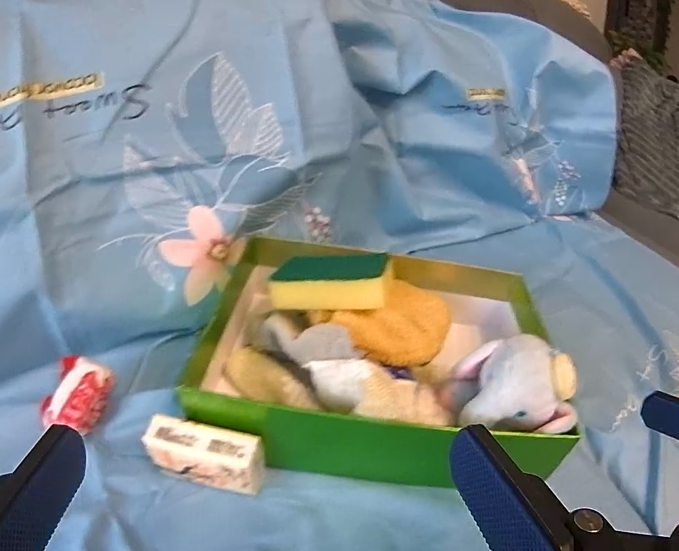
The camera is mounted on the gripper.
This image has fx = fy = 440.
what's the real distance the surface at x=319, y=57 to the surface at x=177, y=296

26.5 cm.

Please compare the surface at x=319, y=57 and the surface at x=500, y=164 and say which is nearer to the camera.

The surface at x=319, y=57.

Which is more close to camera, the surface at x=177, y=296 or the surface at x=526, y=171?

The surface at x=177, y=296.

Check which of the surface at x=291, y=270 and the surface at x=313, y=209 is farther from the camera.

The surface at x=313, y=209.

